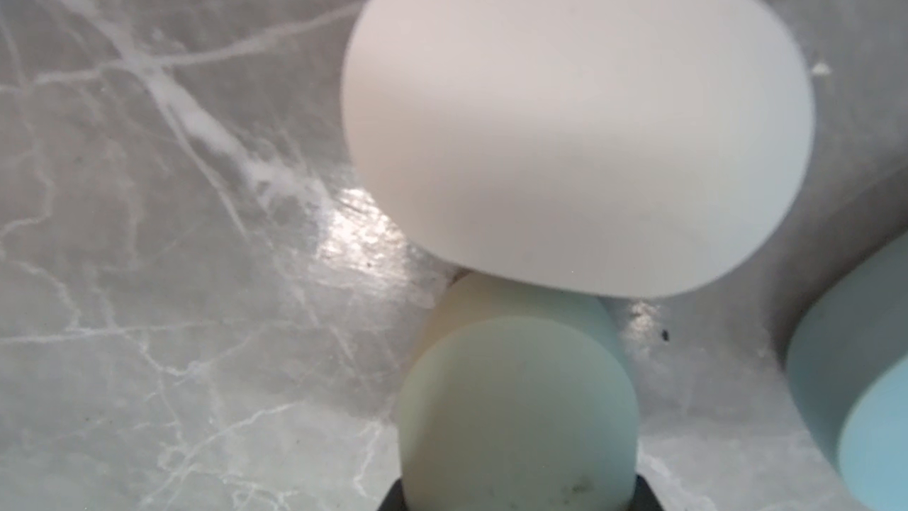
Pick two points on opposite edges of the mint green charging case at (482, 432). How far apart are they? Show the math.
Real span ≈ 4.1 cm
Endpoints: (397, 415), (636, 463)
Span in the image = √((636 - 397)² + (463 - 415)²) = 244 px
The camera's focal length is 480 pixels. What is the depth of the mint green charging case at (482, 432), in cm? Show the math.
Distance = focal length · real span / span in the image = 480 · 4.1 / 244 = 8.1 cm
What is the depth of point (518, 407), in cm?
7.5
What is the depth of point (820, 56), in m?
0.079
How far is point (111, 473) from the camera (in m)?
0.116
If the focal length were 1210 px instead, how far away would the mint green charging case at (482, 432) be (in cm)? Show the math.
Distance = focal length · real span / span in the image = 1210 · 4.1 / 244 = 20.3 cm
